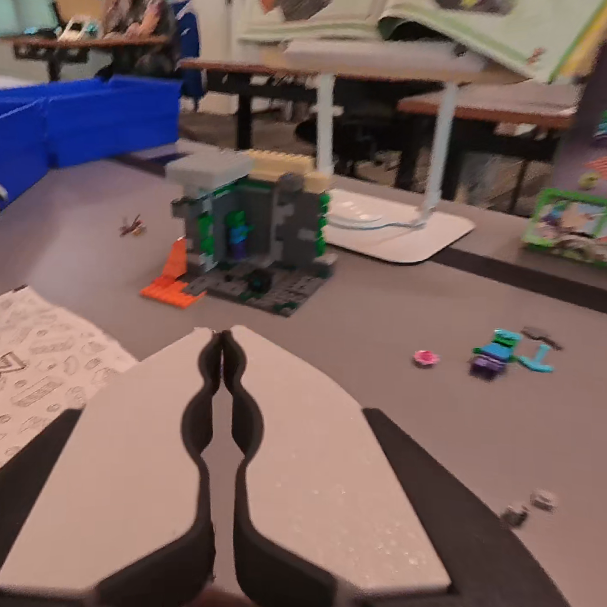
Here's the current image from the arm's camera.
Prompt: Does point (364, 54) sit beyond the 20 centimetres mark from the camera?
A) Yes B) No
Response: A

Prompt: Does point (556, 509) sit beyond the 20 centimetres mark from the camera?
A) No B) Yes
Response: B

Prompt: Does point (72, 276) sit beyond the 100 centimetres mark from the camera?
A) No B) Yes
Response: A

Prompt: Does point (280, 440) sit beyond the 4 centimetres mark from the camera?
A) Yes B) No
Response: A

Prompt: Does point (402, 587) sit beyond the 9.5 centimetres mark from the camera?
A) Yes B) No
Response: B

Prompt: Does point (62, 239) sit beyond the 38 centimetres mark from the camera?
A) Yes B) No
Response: A

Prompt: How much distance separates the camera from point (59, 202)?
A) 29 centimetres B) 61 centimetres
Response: B

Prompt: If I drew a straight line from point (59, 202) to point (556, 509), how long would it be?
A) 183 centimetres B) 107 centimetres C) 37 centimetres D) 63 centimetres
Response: D

